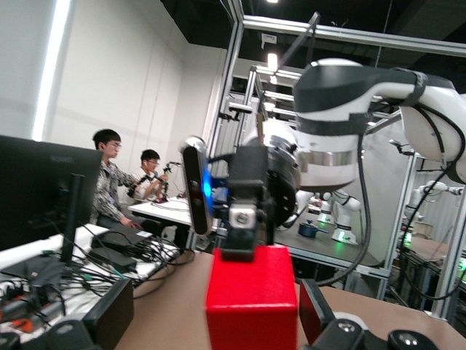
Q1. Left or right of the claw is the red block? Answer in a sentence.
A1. To line up with the red block, the gripper must shift right.

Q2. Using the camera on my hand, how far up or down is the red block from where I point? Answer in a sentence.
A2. The vertical component of the red block's offset from the gripper axis, in the wrist image, is 1.2 cm down.

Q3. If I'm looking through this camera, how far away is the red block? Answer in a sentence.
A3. Relative to the camera, the red block sits at a depth of 16.7 cm.

